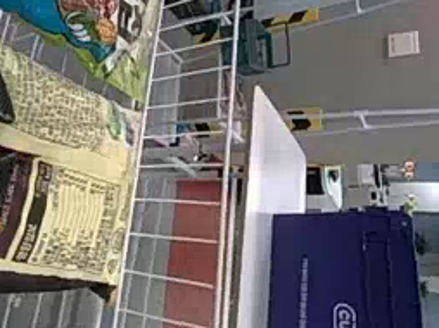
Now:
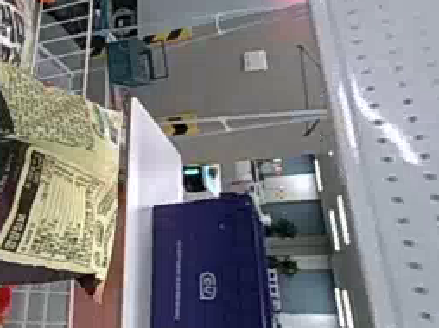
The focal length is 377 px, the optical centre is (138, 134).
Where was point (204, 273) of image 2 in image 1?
[340, 304]
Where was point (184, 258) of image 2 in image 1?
[311, 280]
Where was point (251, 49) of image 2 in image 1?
[399, 30]
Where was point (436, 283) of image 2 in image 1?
out of view
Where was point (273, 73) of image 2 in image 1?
[429, 58]
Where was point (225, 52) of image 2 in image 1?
[364, 35]
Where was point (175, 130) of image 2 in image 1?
[294, 126]
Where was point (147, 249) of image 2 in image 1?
[265, 263]
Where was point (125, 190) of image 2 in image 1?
[242, 194]
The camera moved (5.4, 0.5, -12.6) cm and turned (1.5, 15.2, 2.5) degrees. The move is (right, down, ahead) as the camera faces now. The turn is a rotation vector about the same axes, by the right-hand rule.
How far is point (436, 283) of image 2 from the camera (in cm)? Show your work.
Same point in image 1: out of view, so can't triangulate
Estimated depth ≈ 25.8 cm
